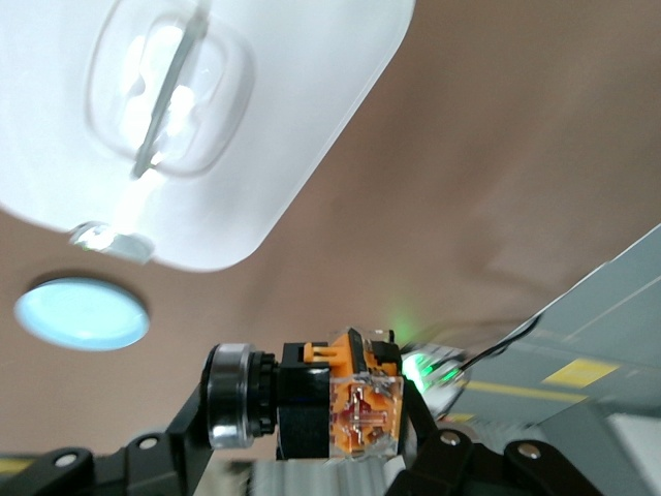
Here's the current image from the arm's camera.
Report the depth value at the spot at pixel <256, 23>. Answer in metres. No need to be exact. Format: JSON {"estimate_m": 0.25}
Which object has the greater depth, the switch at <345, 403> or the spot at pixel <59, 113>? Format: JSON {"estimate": "spot at pixel <59, 113>"}
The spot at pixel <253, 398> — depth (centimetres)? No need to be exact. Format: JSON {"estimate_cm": 13}
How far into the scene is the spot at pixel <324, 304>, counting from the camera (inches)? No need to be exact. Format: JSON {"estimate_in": 28}
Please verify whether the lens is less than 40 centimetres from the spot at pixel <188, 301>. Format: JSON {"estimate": false}
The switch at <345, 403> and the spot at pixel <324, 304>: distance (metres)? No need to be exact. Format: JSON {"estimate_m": 0.58}
